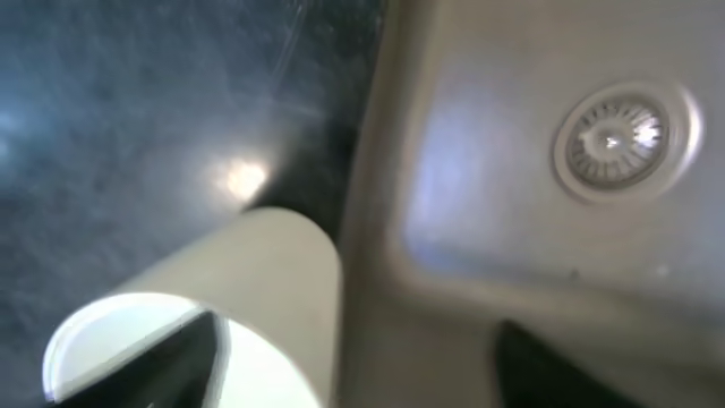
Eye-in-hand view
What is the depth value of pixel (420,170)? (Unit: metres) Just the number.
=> 0.334
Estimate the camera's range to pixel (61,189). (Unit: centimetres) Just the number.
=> 17.0
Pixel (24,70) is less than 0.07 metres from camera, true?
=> no
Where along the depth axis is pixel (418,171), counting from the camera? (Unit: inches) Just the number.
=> 13.2
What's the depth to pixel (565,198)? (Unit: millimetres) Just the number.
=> 339
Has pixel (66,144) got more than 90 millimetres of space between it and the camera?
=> yes
